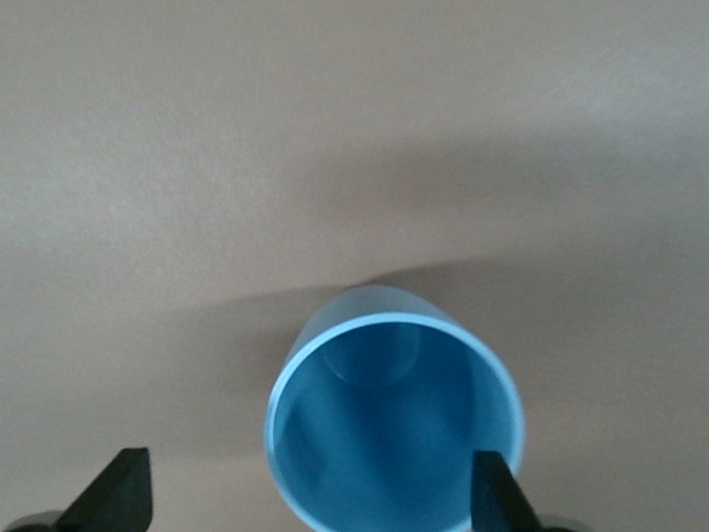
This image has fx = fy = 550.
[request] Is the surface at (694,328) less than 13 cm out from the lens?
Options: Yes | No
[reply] No
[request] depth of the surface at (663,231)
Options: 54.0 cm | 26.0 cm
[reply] 26.0 cm
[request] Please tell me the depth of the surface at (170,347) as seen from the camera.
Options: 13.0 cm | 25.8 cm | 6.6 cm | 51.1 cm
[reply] 25.8 cm
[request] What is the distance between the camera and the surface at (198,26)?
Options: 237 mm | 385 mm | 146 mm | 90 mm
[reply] 237 mm
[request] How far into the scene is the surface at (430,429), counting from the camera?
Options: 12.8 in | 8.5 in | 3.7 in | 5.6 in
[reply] 8.5 in
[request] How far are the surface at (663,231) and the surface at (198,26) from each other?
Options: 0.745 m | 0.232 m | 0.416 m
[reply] 0.232 m
